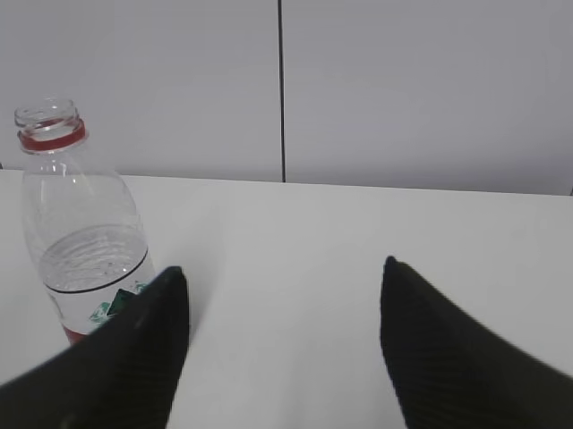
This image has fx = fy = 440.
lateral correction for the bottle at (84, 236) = Left
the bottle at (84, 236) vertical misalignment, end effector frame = 4.6 cm down
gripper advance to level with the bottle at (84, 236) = 11.6 cm
